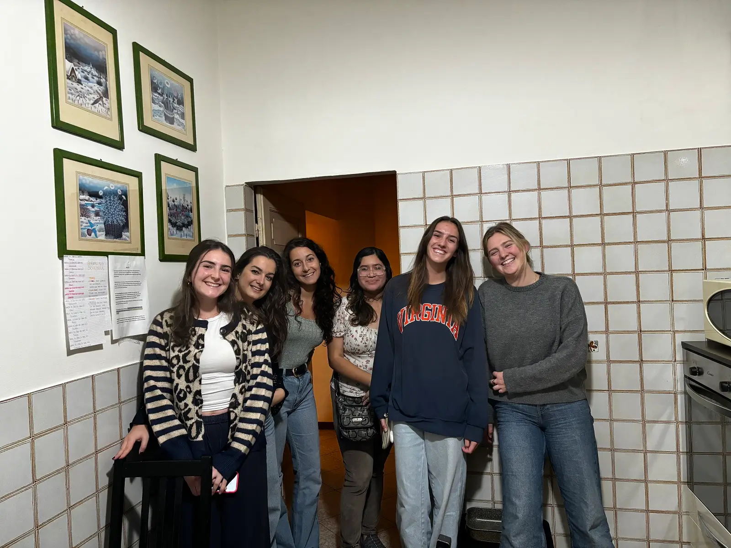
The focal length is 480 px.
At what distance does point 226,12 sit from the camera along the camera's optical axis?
8.73 feet

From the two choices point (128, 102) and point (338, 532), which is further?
point (338, 532)

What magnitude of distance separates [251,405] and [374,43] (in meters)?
1.92

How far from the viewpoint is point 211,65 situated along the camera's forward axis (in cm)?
260

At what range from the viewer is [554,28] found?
2332 mm

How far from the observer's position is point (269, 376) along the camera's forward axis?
1808mm

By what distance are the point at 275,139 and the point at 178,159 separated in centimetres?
57

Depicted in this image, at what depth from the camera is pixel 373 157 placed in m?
2.52

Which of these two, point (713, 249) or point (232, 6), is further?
point (232, 6)

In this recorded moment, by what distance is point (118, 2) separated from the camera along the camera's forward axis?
6.10 ft

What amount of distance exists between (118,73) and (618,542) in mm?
3010

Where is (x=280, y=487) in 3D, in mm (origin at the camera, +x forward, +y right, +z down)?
(2156, -383, 965)

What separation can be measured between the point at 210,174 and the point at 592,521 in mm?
2403

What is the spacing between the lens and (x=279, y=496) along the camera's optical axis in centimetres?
209

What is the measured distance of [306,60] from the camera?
2584 mm

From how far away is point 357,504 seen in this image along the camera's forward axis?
223 cm

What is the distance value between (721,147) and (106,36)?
2.63m

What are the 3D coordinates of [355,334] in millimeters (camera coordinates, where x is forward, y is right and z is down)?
(2268, -49, 288)

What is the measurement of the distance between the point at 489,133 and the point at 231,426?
180cm

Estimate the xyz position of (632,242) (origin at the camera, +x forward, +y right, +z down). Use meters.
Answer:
(2.26, 1.27, -0.15)

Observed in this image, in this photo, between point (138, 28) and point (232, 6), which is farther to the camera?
point (232, 6)
